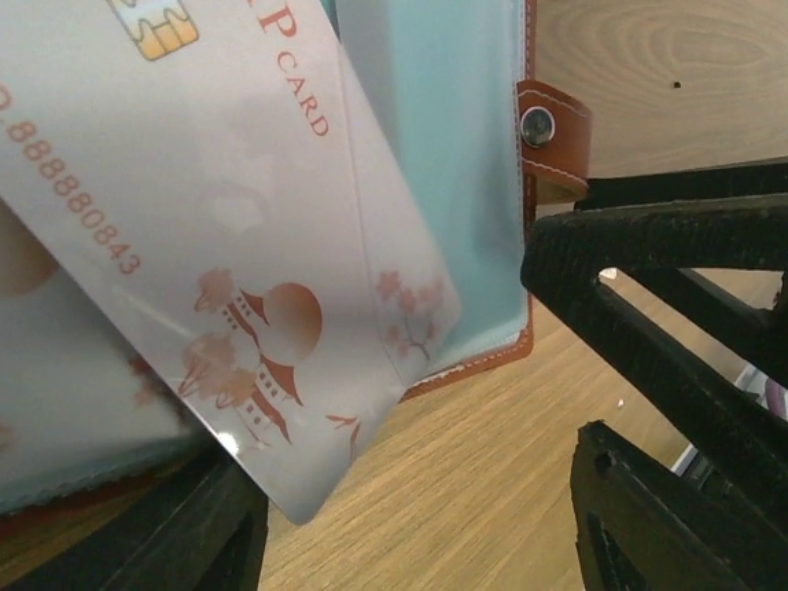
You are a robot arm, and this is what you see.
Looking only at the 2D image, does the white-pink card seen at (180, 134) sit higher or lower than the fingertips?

Higher

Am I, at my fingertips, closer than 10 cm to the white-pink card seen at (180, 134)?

Yes

